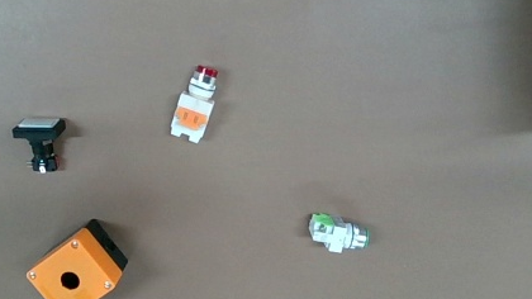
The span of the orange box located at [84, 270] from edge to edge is 95 mm.
